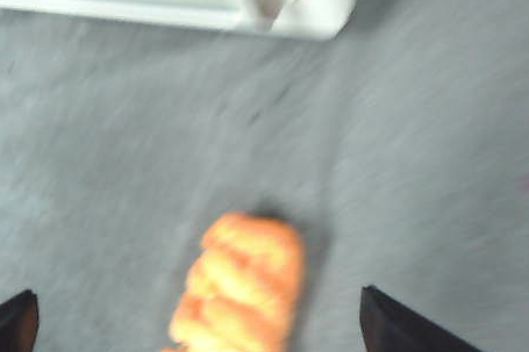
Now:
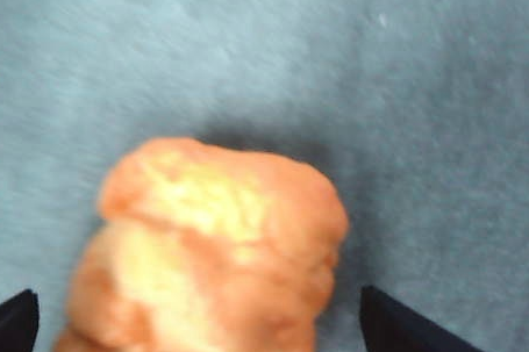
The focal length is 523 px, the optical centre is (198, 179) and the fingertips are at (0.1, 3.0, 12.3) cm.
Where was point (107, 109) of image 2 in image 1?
[211, 202]
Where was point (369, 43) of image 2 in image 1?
[334, 174]
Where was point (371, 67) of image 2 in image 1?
[335, 186]
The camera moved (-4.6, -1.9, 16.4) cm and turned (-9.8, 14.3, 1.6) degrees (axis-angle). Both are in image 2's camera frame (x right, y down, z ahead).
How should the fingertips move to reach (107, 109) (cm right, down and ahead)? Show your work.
Same point in image 1: (211, 202)
Lens distortion: small
With the camera's turn undone = (211, 202) rotated by (9.8, -14.3, -1.6) degrees = (77, 113)
Shift in x = 77 - 107 = -30 px
Pixels from centre = 77 - 198 = -121 px
Depth = (focal length * move right - pixels from centre * move ahead) / shift = (523 * (-4.6) - (-121) * 16.4) / (-30) = (-2405.8 - (-1984.4)) / (-30) = -421.4 / (-30) = 14.0 cm
Right of the camera = (x - centre x) * depth / focal length = (107 - 198) * 14.0 / 523 = -2.4 cm
Down from the camera = (y - centre y) * depth / focal length = (109 - 179) * 14.0 / 523 = -1.9 cm
From the fingertips = (right, down, depth) - fingertips = (-2.4, -1.9, 14.0) - (0.1, 3.0, 12.3) = (-2.5, -4.9, 1.7) cm
Between the fingers? no
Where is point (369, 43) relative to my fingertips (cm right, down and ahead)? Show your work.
Same point in image 1: (334, 174)
Lens distortion: small
With the camera's turn undone = (334, 174) rotated by (9.8, -14.3, -1.6) degrees = (200, 83)
Shift in x = 200 - 369 = -169 px
Pixels from centre = 200 - 198 = 2 px
Depth = (focal length * move right - pixels from centre * move ahead) / shift = (523 * (-4.6) - 2 * 16.4) / (-169) = (-2405.8 - 32.8) / (-169) = -2438.6 / (-169) = 14.4 cm
Right of the camera = (x - centre x) * depth / focal length = (369 - 198) * 14.4 / 523 = 4.7 cm
Down from the camera = (y - centre y) * depth / focal length = (43 - 179) * 14.4 / 523 = -3.7 cm
From the fingertips = (right, down, depth) - fingertips = (4.7, -3.7, 14.4) - (0.1, 3.0, 12.3) = (4.6, -6.7, 2.1) cm
Between the fingers? no
